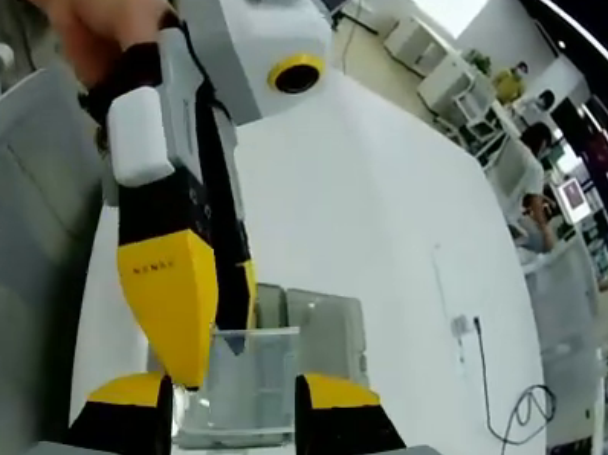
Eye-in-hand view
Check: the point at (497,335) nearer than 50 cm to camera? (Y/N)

N

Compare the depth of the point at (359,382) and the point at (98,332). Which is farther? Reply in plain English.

Of the point at (359,382) and the point at (98,332), the one farther from the camera is the point at (359,382).

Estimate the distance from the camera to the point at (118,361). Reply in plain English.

Relative to the camera, the point at (118,361) sits at a depth of 24.4 cm.

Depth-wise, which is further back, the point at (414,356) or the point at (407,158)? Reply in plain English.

Comparing the point at (407,158) and the point at (414,356), the more distant object is the point at (407,158).

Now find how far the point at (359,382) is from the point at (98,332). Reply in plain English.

The point at (359,382) lies at a distance from the point at (98,332) of about 29.1 cm.

